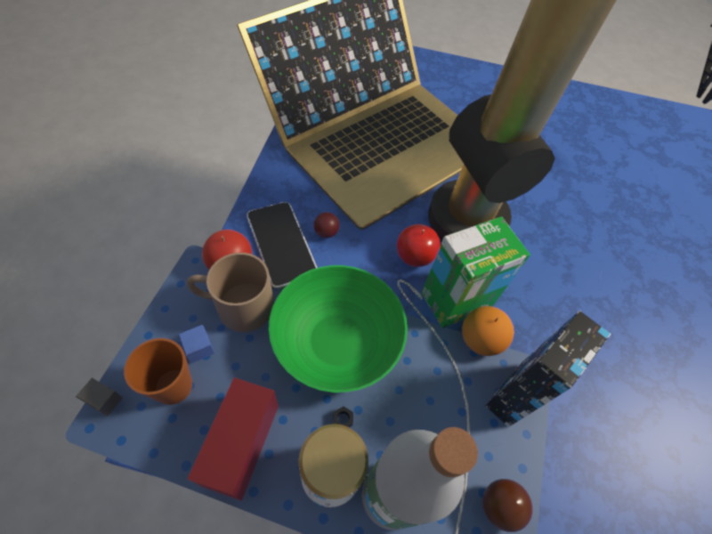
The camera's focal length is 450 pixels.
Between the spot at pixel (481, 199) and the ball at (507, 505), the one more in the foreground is the ball at (507, 505).
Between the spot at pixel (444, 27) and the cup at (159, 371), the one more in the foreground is the cup at (159, 371).
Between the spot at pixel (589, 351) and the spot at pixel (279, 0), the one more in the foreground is the spot at pixel (589, 351).
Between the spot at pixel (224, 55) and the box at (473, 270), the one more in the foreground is the box at (473, 270).
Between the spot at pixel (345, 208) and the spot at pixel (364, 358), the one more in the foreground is the spot at pixel (364, 358).
